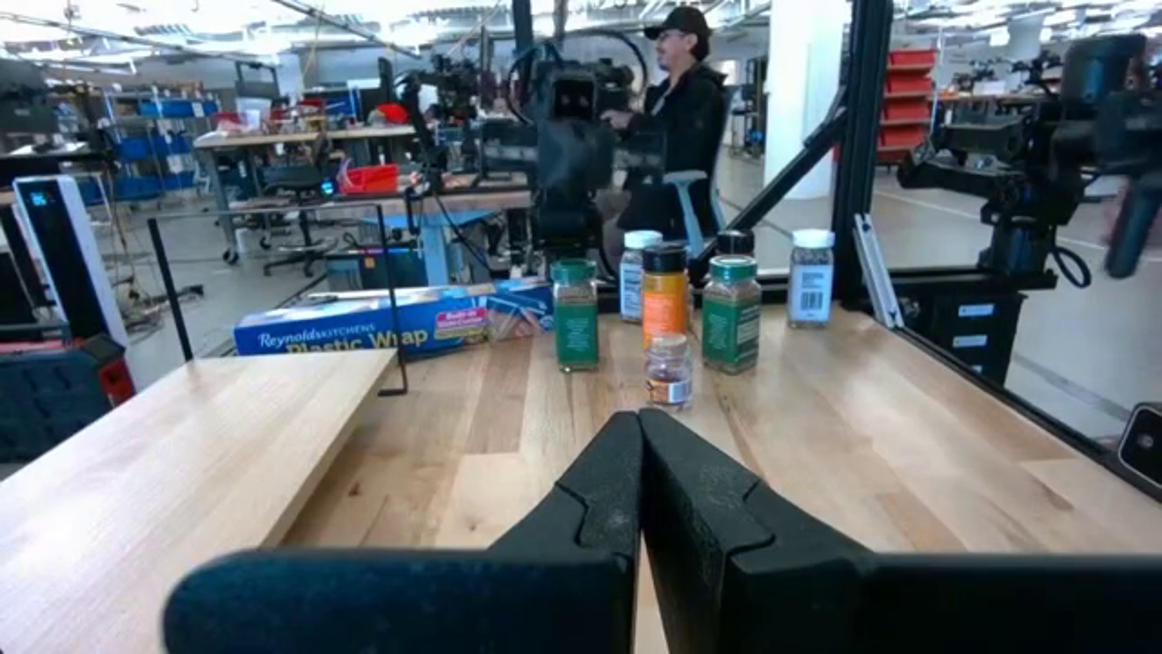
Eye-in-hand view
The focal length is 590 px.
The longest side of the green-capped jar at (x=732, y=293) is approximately 0.114 m.
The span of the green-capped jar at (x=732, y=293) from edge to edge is 0.054 m.
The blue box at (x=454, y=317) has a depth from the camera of 0.665 m.
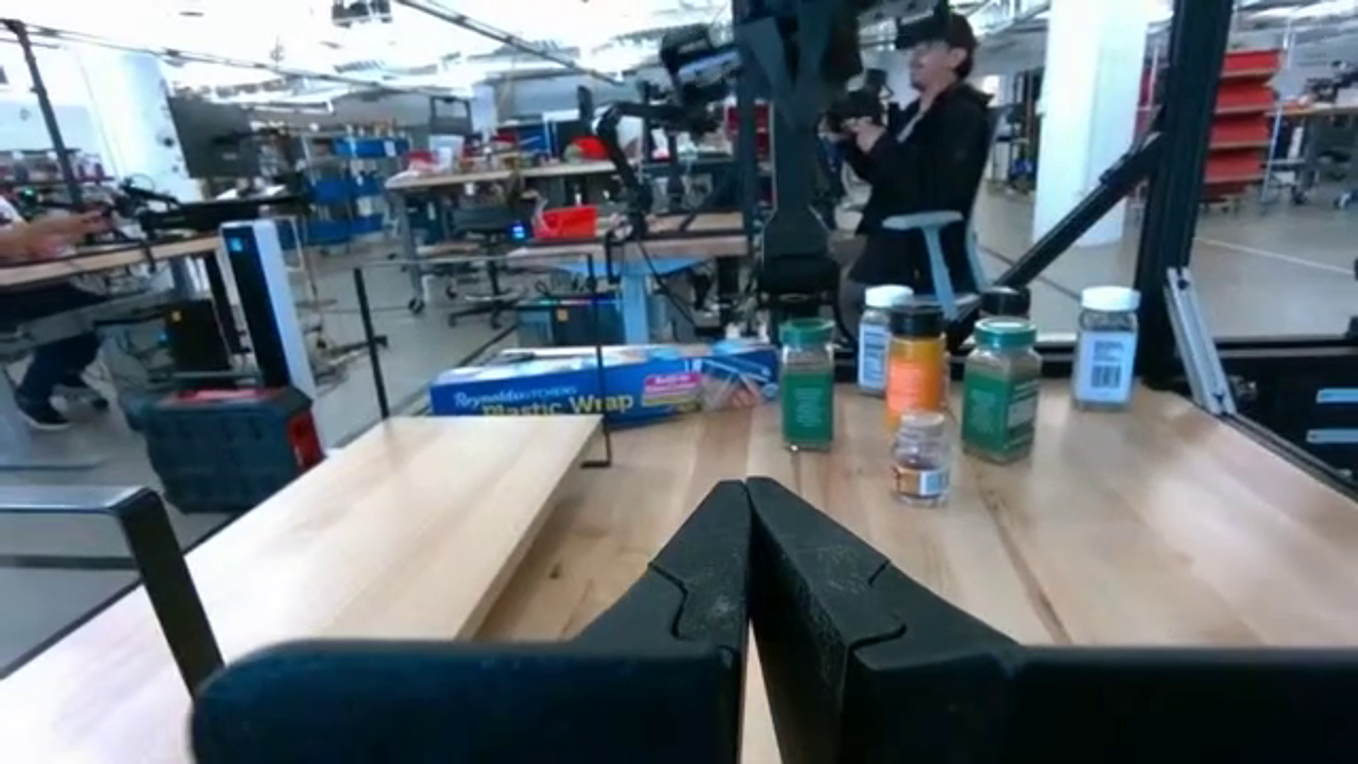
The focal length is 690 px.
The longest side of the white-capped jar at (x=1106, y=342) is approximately 0.109 m.
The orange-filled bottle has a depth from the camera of 0.579 m.
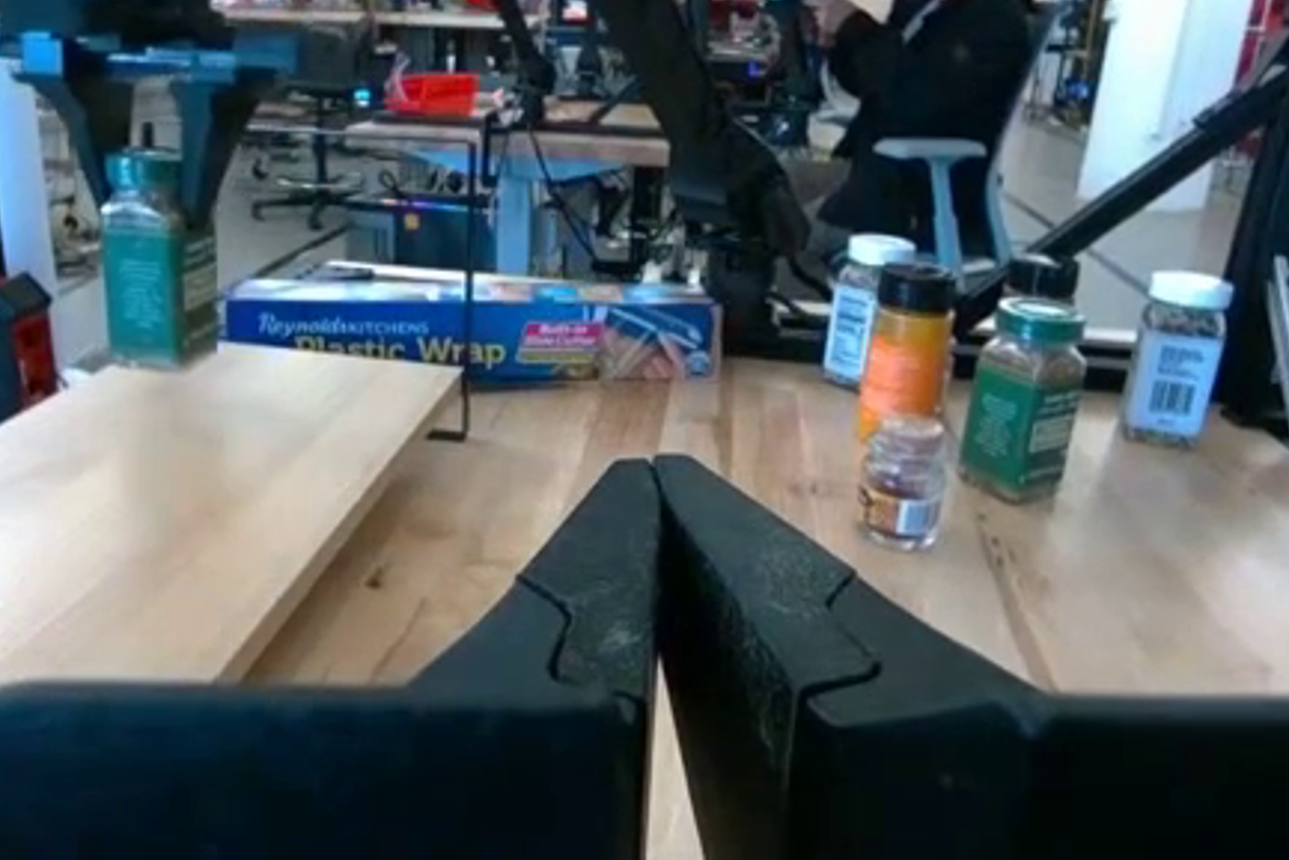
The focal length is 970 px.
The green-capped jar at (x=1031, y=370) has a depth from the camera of 0.524 m.
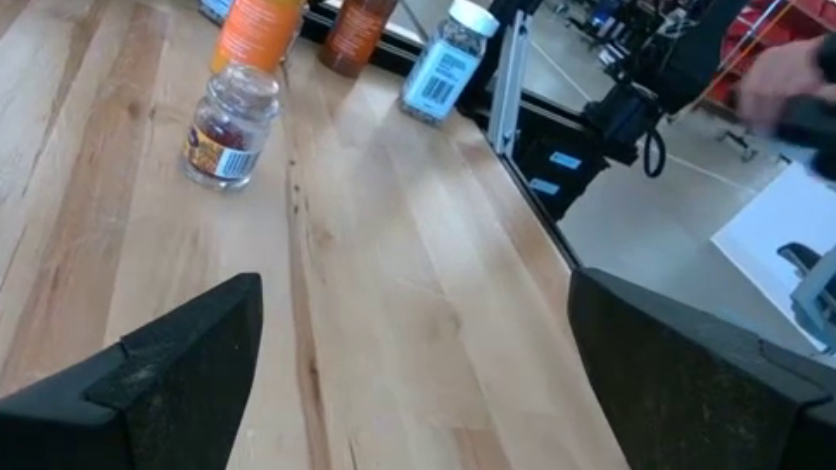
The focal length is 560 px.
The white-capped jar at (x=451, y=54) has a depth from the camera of 0.481 m.
